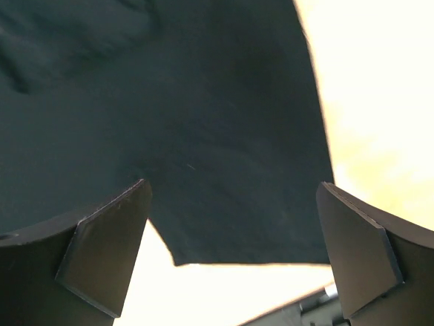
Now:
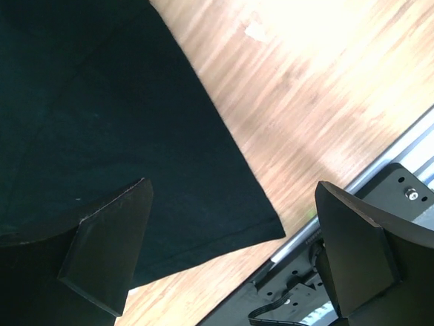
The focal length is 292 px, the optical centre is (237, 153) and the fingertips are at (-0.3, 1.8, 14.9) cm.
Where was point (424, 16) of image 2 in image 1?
out of view
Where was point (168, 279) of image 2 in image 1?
[229, 268]
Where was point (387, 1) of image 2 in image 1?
out of view
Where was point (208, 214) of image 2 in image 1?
[285, 218]
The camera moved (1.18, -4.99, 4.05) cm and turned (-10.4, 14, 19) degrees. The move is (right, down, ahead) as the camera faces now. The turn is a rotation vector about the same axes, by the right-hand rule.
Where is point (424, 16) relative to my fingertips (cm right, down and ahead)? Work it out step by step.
Match in image 1: out of view, so can't triangulate
Estimated depth ≈ 20.2 cm
Right of the camera ≈ 13.2 cm
Down from the camera ≈ -9.6 cm
From the fingertips = (right, down, depth) − fingertips = (13.2, -9.6, 20.2) − (-0.3, 1.8, 14.9) = (13.5, -11.4, 5.3) cm
Between the fingers? no
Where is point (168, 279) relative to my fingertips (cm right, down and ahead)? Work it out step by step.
Match in image 1: (229, 268)
Lens distortion: small
Corrected for the turn = (229, 268) rotated by (10.4, -14, -19) degrees = (188, 221)
Shift in y = 221 − 279 = -58 px
Pixels from centre = 221 − 153 = 68 px
Depth = (focal length × move down − pixels from centre × move ahead) ÷ shift = (292 × (-4.99) − 68 × 4.05) ÷ (-58) = (-1457.08 − 275.4) ÷ (-58) = -1732.48 ÷ (-58) = 29.9 cm
Right of the camera ≈ -7.1 cm
Down from the camera ≈ 13.1 cm
From the fingertips = (right, down, depth) − fingertips = (-7.1, 13.1, 29.9) − (-0.3, 1.8, 14.9) = (-6.8, 11.3, 15.0) cm
Between the fingers? no
